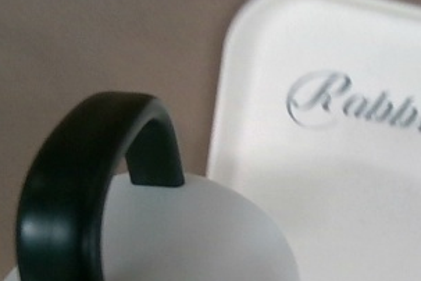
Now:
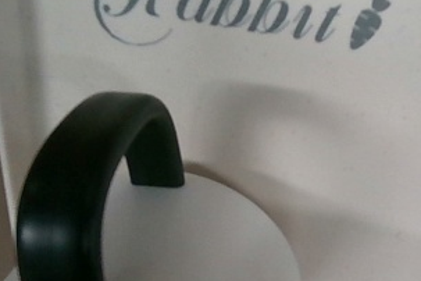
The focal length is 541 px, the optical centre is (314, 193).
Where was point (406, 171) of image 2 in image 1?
out of view
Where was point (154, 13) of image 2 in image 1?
[327, 108]
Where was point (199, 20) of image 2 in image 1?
[357, 115]
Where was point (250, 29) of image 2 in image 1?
[390, 123]
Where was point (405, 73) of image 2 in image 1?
out of view
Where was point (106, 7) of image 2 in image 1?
[294, 102]
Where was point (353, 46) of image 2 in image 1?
out of view
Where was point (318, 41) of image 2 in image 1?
out of view
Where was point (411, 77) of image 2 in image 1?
out of view
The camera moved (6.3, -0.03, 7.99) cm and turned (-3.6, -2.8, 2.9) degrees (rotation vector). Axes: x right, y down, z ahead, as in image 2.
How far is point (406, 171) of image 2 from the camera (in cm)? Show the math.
Same point in image 1: out of view, so can't triangulate
Estimated depth ≈ 17.6 cm
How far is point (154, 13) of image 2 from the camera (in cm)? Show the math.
Same point in image 1: (327, 108)
Lens distortion: small
Without the rotation = (327, 108) rotated by (3.6, 2.8, -2.9) degrees = (349, 71)
Disparity in x = 349 − 154 = 195 px
Pixels from centre = 349 − 314 = 35 px
Depth = (focal length × move right − pixels from centre × move ahead) ÷ disparity = (541 × 6.3 − 35 × 7.99) ÷ 195 = (3408.3 − 279.65) ÷ 195 = 3128.65 ÷ 195 = 16.0 cm
